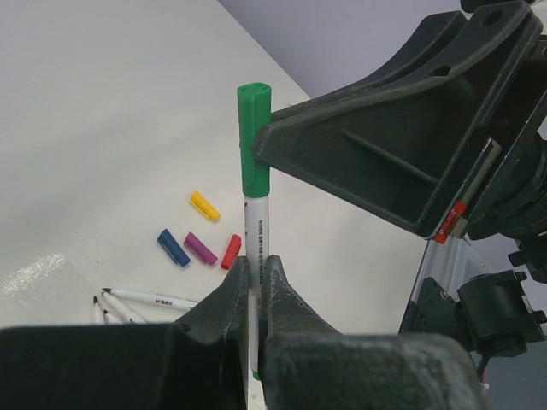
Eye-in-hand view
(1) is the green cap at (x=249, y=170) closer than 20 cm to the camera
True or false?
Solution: True
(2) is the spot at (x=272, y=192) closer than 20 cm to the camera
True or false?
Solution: False
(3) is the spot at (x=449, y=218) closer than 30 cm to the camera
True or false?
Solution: True
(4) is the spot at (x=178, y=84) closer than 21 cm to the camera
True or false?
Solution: False
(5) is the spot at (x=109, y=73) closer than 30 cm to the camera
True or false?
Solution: False
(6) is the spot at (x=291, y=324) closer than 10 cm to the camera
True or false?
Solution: True
